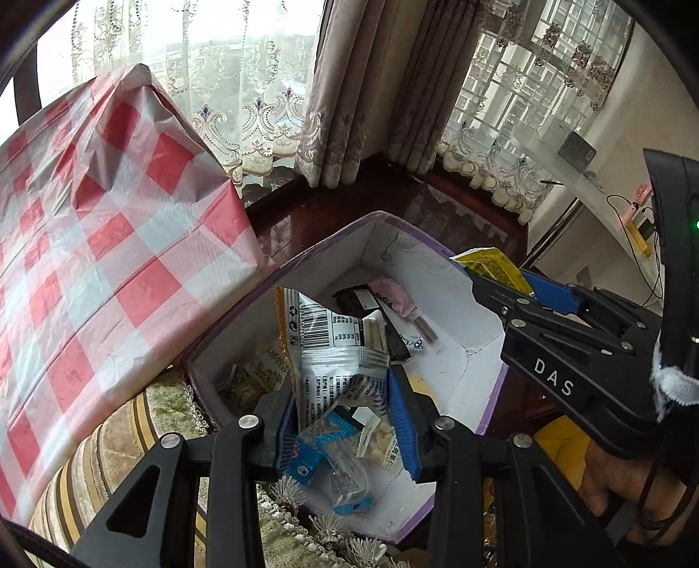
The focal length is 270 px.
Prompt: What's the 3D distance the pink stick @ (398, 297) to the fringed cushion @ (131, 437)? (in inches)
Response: 14.3

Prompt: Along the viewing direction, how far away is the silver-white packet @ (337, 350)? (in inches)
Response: 4.2

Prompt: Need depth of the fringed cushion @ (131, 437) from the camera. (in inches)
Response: 4.4

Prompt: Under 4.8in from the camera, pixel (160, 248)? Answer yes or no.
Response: No.

